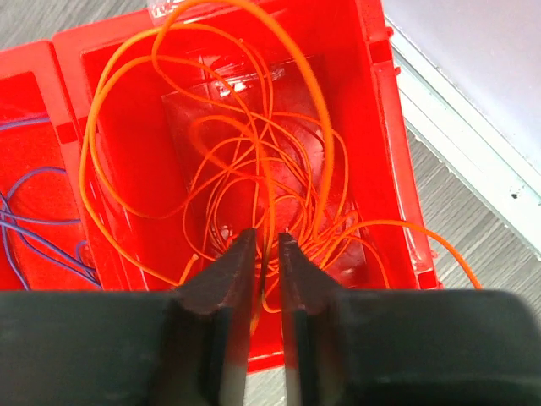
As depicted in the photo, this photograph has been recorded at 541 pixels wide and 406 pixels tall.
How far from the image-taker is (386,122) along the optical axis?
0.400 ft

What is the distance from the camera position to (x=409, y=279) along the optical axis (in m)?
0.134

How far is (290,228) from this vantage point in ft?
0.669

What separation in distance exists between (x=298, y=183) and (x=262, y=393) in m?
0.145

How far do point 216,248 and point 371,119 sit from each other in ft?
0.395

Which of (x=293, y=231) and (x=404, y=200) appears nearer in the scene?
(x=404, y=200)

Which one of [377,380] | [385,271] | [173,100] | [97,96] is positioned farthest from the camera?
[173,100]

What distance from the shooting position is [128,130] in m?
0.143

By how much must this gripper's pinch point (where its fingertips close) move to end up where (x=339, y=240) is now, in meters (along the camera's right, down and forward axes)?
(0.043, 0.004, 0.045)

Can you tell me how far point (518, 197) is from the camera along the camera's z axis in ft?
0.659

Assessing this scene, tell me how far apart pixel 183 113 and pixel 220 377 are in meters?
0.161

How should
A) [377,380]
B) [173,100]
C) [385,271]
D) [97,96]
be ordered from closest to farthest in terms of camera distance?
[377,380] → [97,96] → [385,271] → [173,100]

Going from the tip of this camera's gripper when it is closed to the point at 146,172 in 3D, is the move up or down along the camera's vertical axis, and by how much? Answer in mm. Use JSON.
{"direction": "up", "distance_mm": 32}

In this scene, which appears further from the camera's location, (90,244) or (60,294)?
(90,244)

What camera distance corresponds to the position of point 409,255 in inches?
5.09

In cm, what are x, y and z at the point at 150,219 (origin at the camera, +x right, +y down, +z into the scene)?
(-5.3, 0.7, 14.6)

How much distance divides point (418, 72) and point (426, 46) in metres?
0.016

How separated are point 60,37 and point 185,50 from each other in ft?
0.148

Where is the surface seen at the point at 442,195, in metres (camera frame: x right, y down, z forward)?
(0.105, -0.004, 0.202)

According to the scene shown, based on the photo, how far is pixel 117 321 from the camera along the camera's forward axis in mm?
33

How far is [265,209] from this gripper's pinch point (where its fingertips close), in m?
0.054

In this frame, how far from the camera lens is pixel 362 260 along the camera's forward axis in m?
0.208

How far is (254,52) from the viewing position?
0.158 meters

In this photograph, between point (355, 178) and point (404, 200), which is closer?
point (404, 200)

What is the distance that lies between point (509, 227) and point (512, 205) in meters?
0.014

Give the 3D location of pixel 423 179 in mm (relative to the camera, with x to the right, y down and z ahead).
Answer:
(92, -14, 201)

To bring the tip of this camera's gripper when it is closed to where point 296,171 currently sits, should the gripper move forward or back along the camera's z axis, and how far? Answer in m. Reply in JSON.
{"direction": "forward", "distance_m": 0.047}
